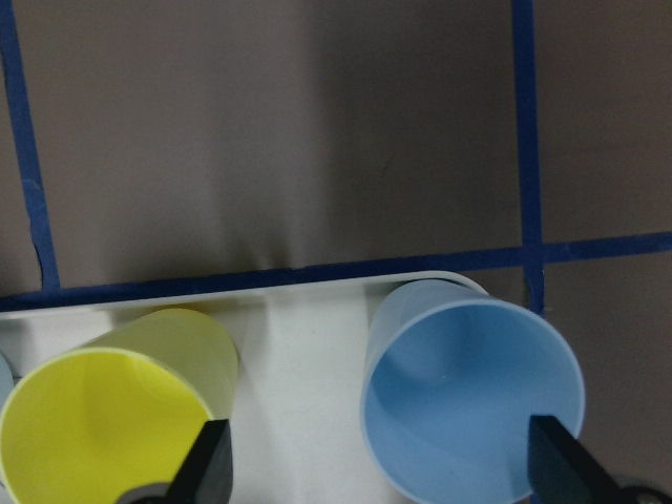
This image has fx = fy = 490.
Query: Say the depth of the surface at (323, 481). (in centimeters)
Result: approx. 25.8 centimeters
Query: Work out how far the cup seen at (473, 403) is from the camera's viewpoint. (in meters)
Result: approx. 0.218 meters
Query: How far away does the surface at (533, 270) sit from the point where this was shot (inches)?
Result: approx. 9.7 inches
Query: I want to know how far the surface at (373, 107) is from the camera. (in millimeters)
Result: approx. 230 millimeters
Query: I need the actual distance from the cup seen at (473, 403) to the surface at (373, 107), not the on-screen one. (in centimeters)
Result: approx. 14.4 centimeters
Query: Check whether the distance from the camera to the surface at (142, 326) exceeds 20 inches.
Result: no
